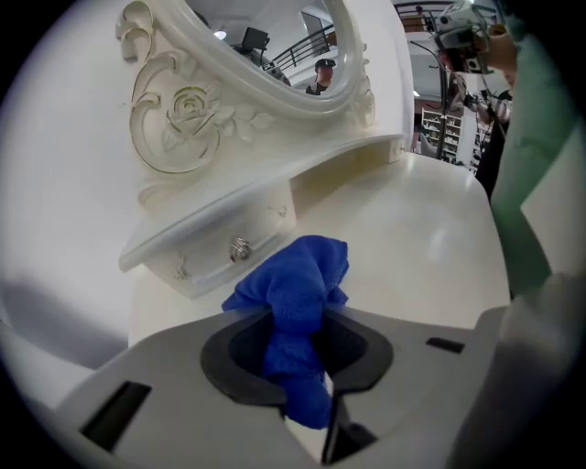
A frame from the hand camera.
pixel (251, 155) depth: 210 millimetres
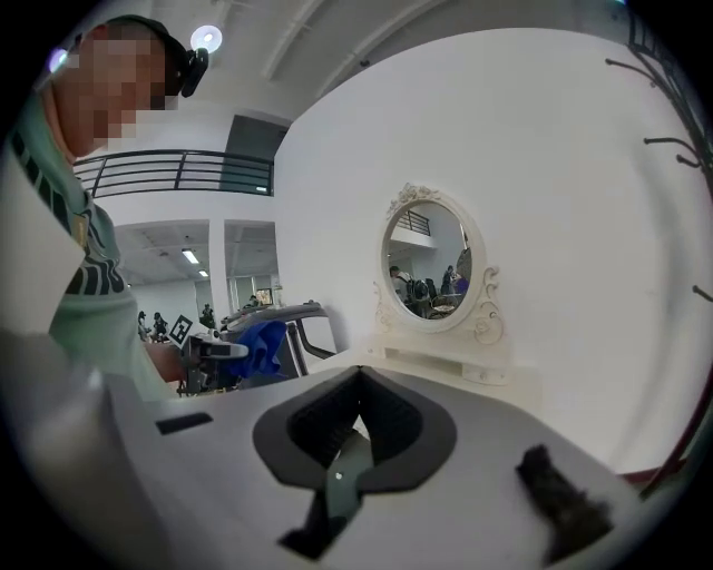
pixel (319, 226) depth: 1449 millimetres
